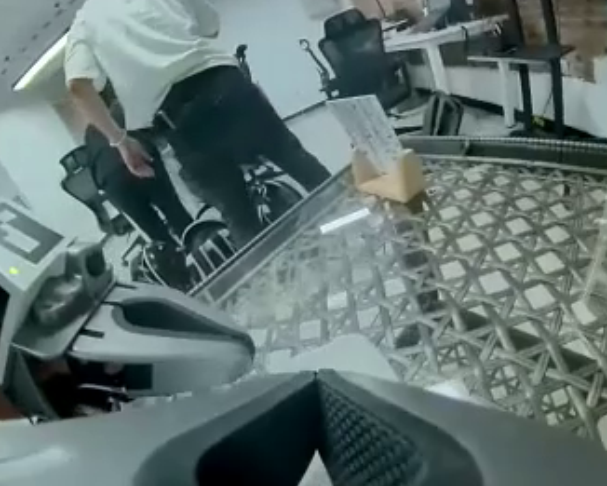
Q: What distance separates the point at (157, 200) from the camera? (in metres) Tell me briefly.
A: 1.43 meters or so.
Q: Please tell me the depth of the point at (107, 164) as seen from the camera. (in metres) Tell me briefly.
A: Somewhere near 1.18 meters.
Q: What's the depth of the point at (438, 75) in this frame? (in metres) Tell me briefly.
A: Estimated at 1.45 meters.
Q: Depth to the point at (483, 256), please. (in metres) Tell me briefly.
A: 0.24 meters, roughly.
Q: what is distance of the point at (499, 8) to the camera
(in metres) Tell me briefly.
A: Close to 1.21 meters.
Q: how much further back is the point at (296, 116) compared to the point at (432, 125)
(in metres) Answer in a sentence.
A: The point at (296, 116) sits 2.84 meters further back.
